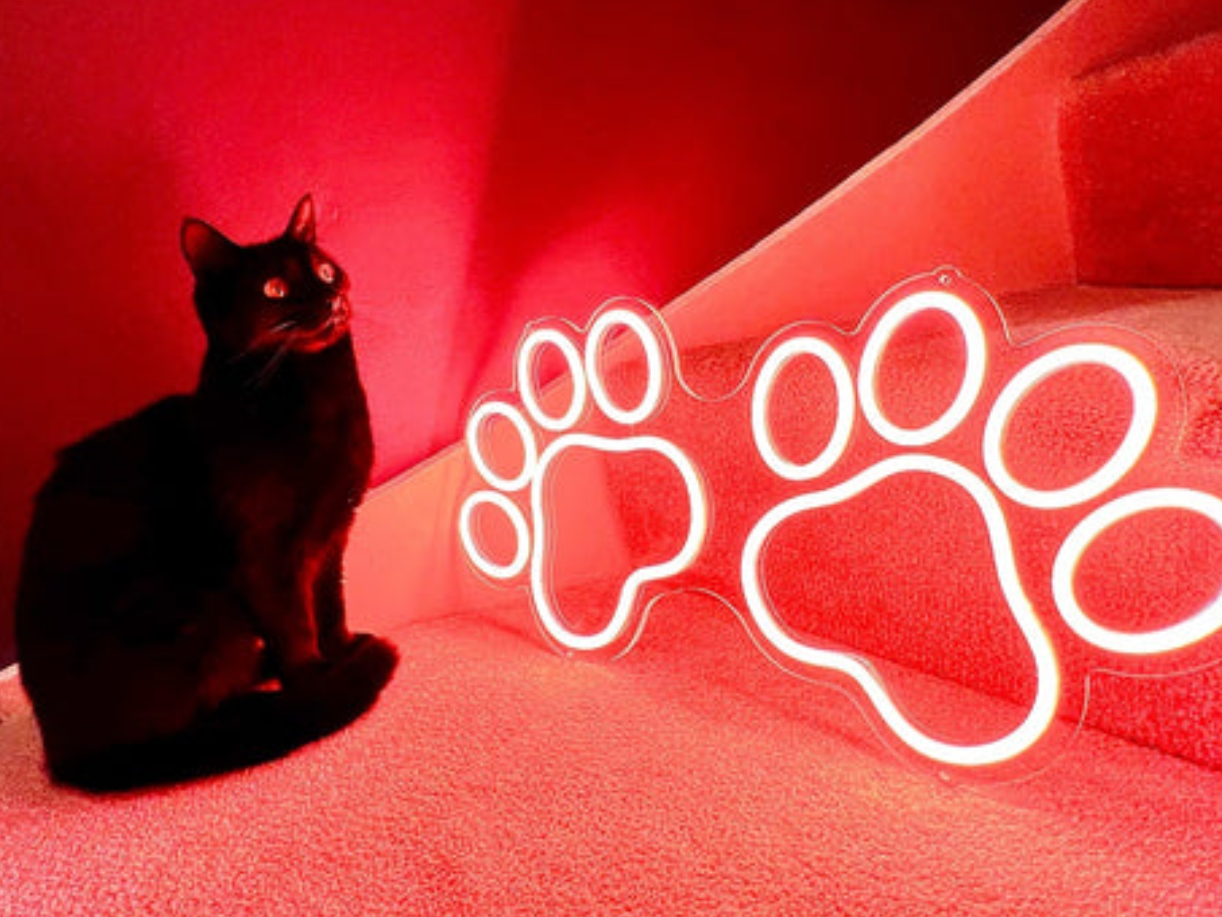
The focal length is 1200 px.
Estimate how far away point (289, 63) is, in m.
0.920
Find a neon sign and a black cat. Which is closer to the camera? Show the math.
Neon sign: pixel (837, 486), depth: about 72.5 cm
Black cat: pixel (211, 543), depth: about 80.7 cm
Compare the depths: 72.5 < 80.7
Closer to the camera: neon sign
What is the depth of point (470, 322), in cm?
99.8
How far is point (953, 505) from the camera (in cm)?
72.8
